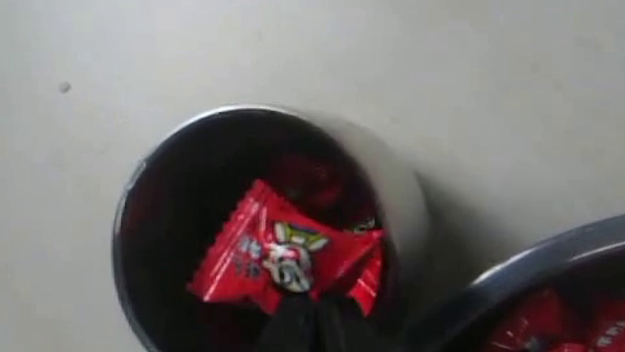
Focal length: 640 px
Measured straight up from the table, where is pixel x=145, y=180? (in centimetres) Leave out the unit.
7.5
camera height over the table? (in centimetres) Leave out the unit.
20.9
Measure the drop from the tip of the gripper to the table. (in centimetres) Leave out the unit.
9.2
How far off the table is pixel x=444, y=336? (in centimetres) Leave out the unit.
3.7
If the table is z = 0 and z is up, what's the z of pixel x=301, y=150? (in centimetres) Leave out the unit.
4.2
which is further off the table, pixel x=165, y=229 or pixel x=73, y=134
pixel x=165, y=229
